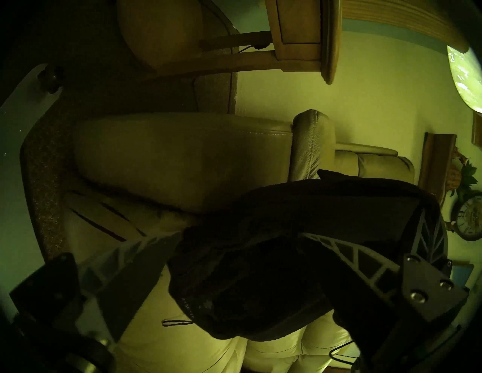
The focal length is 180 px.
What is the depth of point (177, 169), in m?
0.247
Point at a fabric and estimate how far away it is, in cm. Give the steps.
Location: (191, 162)
Endpoints: (178, 208), (184, 113)
Apparent span = √((184 − 178)² + (208 − 113)²) = 95 px
True span ≈ 13.4 cm
Depth = focal length × true span ÷ apparent span = 180 × 13.4 ÷ 95 = 25.4 cm
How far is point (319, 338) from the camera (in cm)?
91.5
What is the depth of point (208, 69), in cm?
45.9
